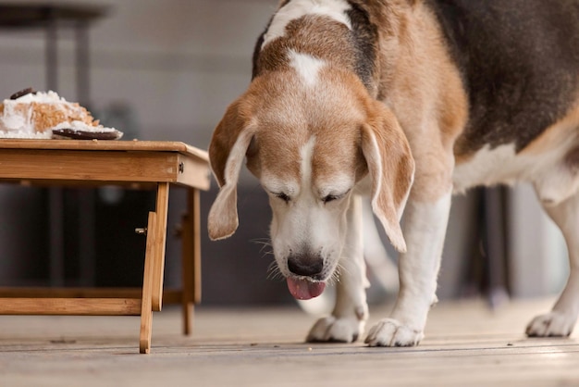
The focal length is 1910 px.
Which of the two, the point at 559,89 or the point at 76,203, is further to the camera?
the point at 76,203

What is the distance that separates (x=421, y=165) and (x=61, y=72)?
21.3 feet

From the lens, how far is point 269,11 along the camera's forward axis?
38.3 feet

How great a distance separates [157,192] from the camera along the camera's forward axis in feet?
14.9

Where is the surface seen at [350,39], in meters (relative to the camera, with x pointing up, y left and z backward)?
(0.38, -0.15, -4.71)

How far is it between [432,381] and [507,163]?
226 cm

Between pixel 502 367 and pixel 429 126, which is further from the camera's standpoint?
pixel 429 126

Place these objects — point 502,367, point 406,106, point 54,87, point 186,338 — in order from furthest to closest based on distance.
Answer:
point 54,87 > point 186,338 > point 406,106 > point 502,367

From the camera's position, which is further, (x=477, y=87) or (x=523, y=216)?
(x=523, y=216)

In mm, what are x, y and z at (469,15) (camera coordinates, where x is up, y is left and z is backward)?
(495, -500, -5312)

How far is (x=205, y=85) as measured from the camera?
11562mm

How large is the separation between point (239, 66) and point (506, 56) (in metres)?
6.35

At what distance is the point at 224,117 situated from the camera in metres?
4.57

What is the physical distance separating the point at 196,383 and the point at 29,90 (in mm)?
1711

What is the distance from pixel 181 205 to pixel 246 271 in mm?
551

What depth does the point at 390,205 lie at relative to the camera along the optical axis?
4484 mm

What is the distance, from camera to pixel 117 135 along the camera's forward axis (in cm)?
460

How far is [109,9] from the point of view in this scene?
9344mm

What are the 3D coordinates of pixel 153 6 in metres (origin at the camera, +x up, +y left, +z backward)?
(1.12, 0.81, -11.41)

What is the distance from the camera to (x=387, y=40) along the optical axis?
487cm

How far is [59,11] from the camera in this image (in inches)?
321

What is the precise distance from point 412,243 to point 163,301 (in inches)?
60.1

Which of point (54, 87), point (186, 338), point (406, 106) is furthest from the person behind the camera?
point (54, 87)
